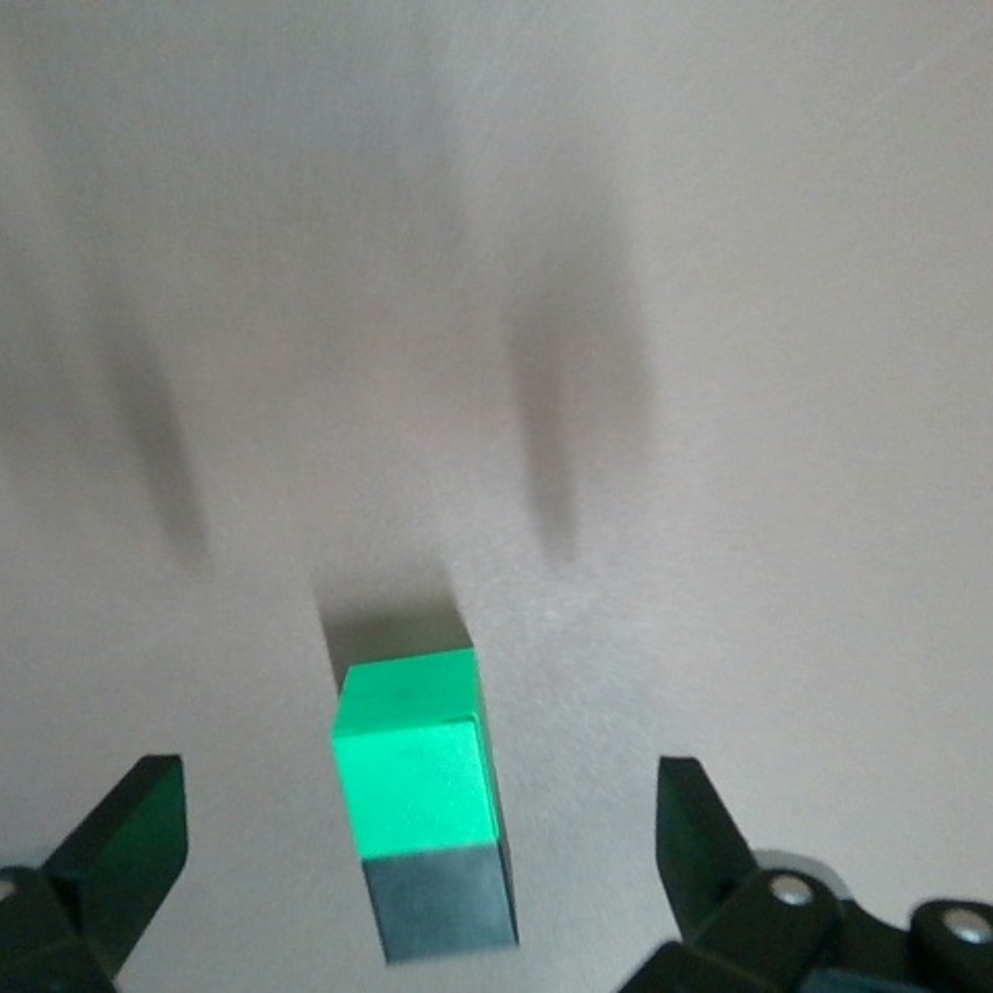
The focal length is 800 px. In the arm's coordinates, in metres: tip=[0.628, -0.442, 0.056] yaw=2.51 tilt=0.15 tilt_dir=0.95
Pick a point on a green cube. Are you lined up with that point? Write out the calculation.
Green cube: pixel (410, 756)
Where the gripper would land: (423, 808)
Offset right in the picture ≈ -0.002 m
Offset up in the picture ≈ 0.012 m
Picture right, in the arm's axes = (cos(yaw), sin(yaw)) = (cos(2.51), sin(2.51)) = (-0.807, 0.590)
Picture up, in the arm's axes = (-sin(yaw), cos(yaw)) = (-0.590, -0.807)
Move = offset right × picture right + offset up × picture up = -0.002 × (-0.807, 0.590) + 0.012 × (-0.590, -0.807) = (-0.005, -0.011) m
Target = tip + move = (0.628, -0.442) + (-0.005, -0.011) = (0.623, -0.453) m
Distance to move = √((-0.005)² + (-0.011)²) = 0.012 m
Lined up (within 0.02 m)? 0.012 < 0.02, so yes
